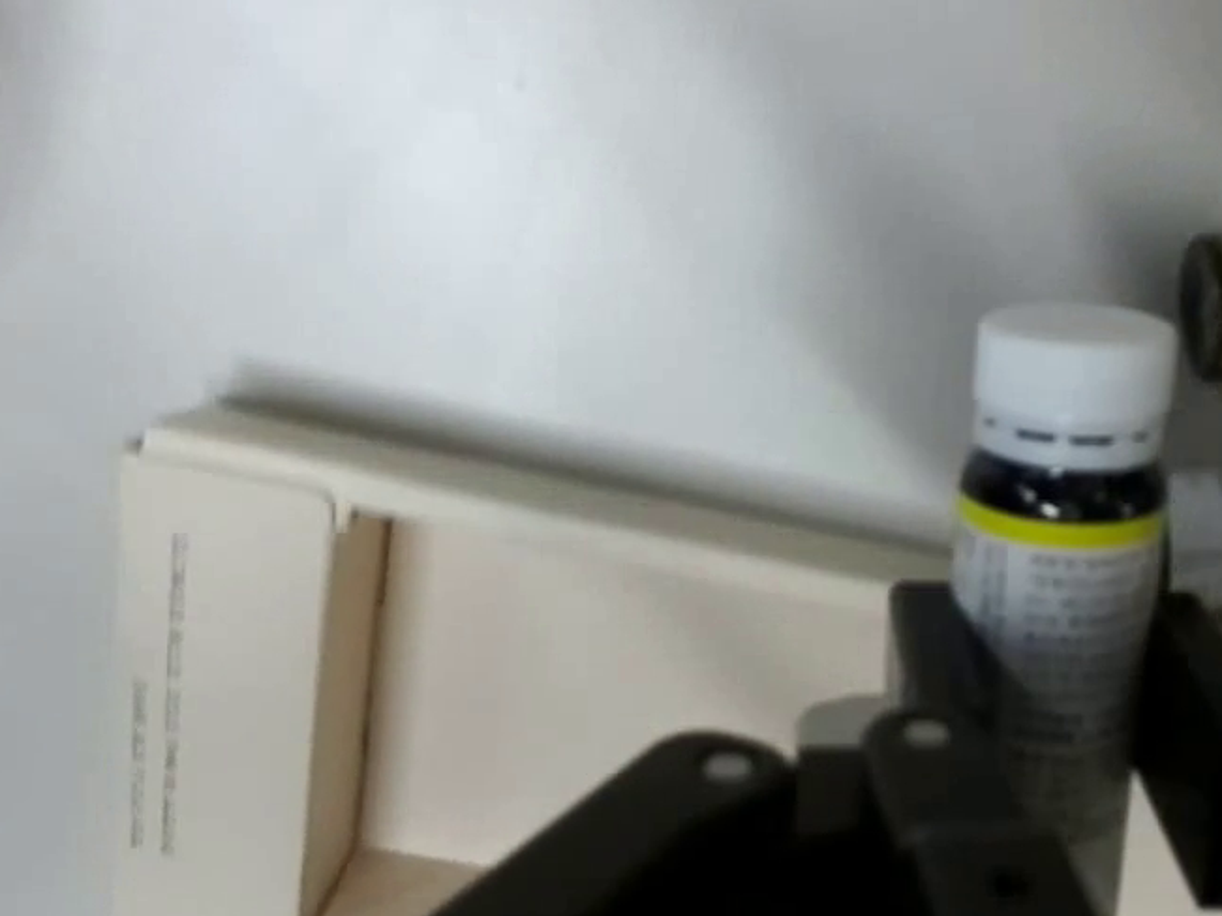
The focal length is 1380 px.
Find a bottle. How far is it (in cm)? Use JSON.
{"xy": [1069, 425], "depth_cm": 14.7}
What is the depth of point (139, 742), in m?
0.24
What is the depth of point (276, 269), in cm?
23.6
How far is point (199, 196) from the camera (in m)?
0.23
